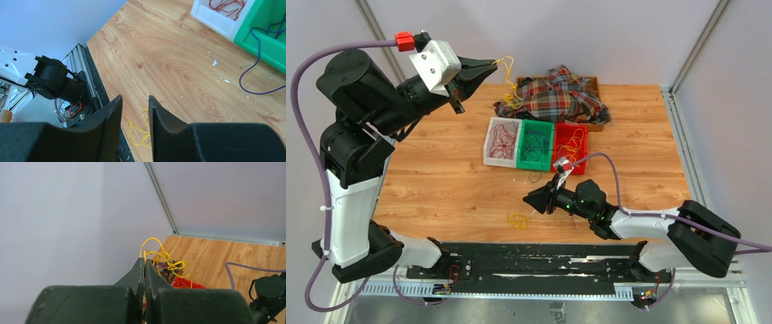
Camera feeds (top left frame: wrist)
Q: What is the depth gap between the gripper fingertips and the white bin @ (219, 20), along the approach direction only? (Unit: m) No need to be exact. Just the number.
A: 0.16
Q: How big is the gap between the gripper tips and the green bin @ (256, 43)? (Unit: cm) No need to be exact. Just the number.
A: 19
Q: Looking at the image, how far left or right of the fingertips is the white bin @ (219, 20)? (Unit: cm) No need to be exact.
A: right by 14
